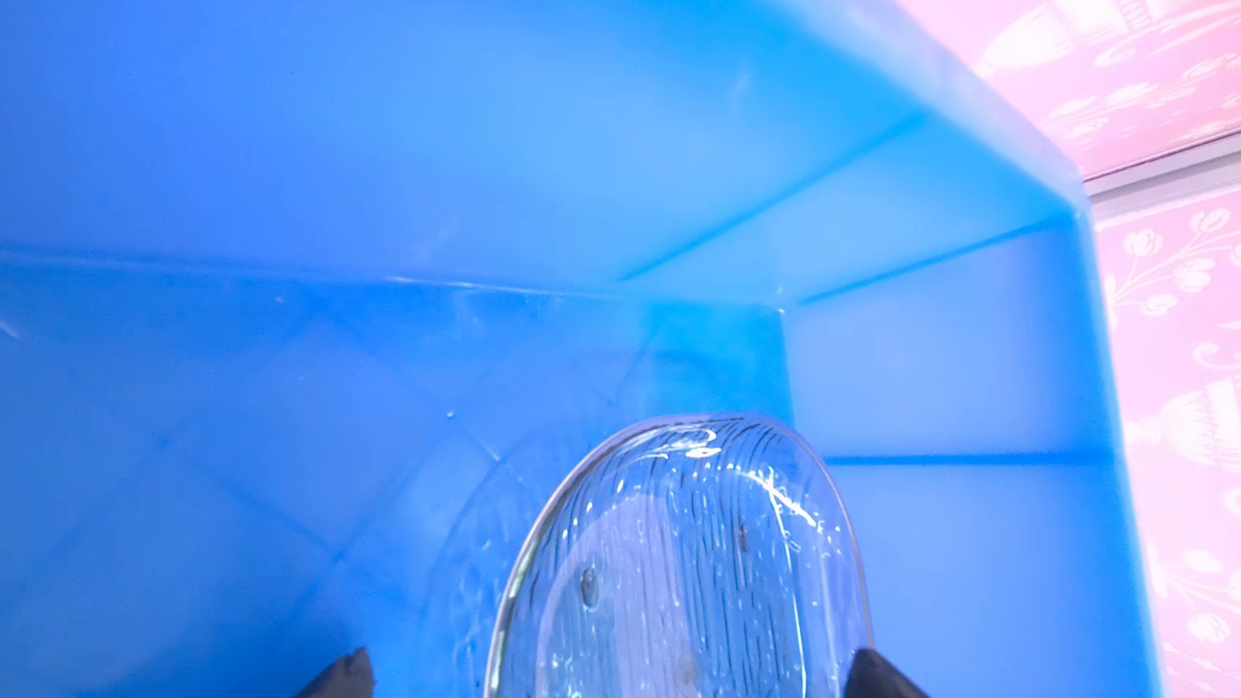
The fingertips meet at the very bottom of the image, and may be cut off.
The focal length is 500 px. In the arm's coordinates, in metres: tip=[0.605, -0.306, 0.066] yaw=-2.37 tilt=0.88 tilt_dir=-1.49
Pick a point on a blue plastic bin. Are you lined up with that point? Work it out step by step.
Blue plastic bin: pixel (290, 458)
Spot straight below the gripper: (524, 634)
Gap right in the image: about -0.051 m
Gap up in the image: about 0.039 m
Image right, in the arm's axes = (cos(yaw), sin(yaw)) = (cos(-2.37), sin(-2.37)) = (-0.717, -0.697)
Image up, in the arm's axes = (-sin(yaw), cos(yaw)) = (0.697, -0.717)
Move = gap right * image right + gap up * image up = -0.051 * (-0.717, -0.697) + 0.039 * (0.697, -0.717) = (0.064, 0.008) m
New position = tip + move = (0.605, -0.306) + (0.064, 0.008) = (0.669, -0.298) m
Distance to move = sqrt(0.064^2 + 0.008^2) = 0.064 m
Lined up (within 0.02 m)? 0.064 >= 0.02, so no
